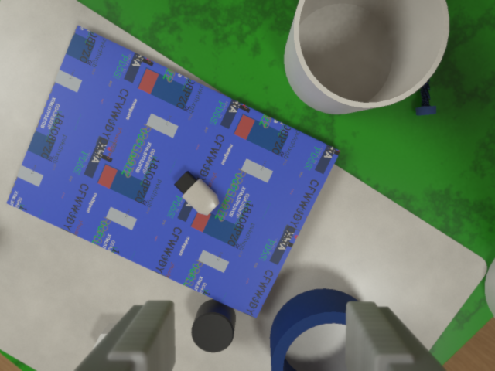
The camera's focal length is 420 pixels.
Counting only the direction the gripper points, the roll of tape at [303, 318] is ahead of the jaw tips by 8 inches.
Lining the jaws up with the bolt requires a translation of 5 inches right and 3 inches up.
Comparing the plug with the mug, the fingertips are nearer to the plug.
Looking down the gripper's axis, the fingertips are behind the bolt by 9 inches.
